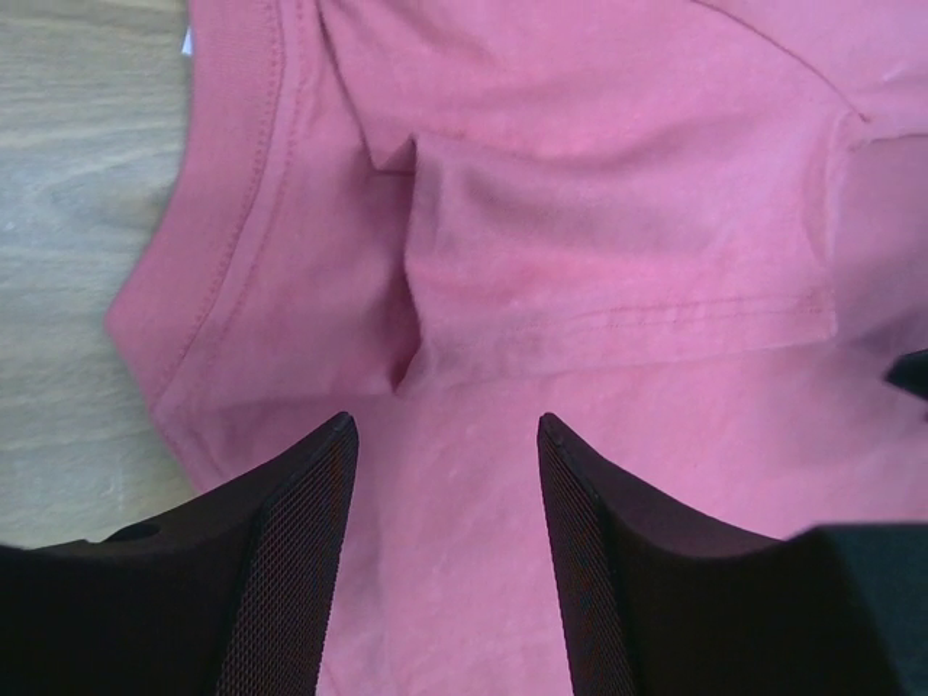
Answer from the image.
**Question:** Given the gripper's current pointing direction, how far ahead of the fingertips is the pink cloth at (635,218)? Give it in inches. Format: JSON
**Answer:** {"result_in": 3}

